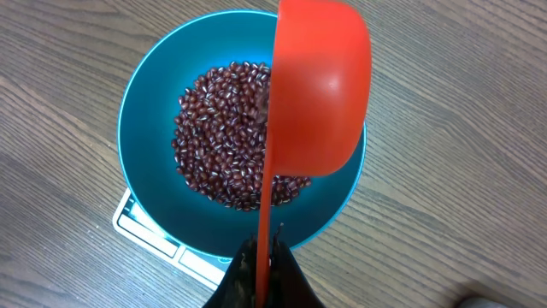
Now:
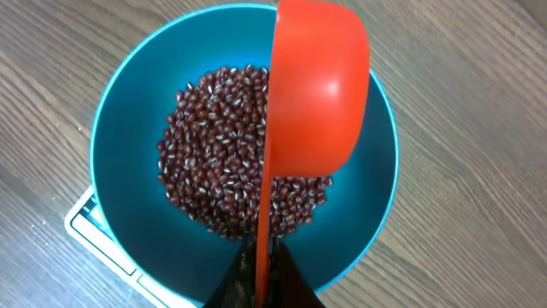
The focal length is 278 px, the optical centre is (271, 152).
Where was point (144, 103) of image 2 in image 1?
[153, 111]
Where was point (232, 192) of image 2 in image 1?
[239, 170]
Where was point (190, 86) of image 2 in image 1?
[188, 90]
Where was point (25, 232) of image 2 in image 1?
[84, 237]
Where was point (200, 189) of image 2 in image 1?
[213, 173]
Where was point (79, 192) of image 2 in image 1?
[118, 197]
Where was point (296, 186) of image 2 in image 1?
hidden
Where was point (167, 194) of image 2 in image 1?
[186, 182]
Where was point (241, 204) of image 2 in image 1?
[248, 180]
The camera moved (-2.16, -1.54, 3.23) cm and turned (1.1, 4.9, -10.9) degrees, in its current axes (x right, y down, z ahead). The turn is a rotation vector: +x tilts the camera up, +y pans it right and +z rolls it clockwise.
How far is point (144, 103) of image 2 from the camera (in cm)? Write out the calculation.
Match in image 1: (153, 111)
Lens distortion: small
With the camera's turn undone = (153, 111) rotated by (-1.1, -4.9, 10.9) degrees = (134, 90)
Disparity in y = 90 - 103 = -13 px
Pixels from centre = 90 - 152 = -62 px
Depth = (focal length * move down - pixels from centre * move ahead) / disparity = (278 * (-1.54) - (-62) * 3.23) / (-13) = (-428.12 - (-200.26)) / (-13) = -227.86 / (-13) = 17.5 cm
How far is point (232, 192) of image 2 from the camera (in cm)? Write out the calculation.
Match in image 1: (239, 170)
Lens distortion: small
With the camera's turn undone = (239, 170) rotated by (-1.1, -4.9, 10.9) degrees = (211, 167)
Disparity in y = 167 - 192 = -25 px
Pixels from centre = 167 - 152 = 15 px
Depth = (focal length * move down - pixels from centre * move ahead) / disparity = (278 * (-1.54) - 15 * 3.23) / (-25) = (-428.12 - 48.45) / (-25) = -476.57 / (-25) = 19.1 cm
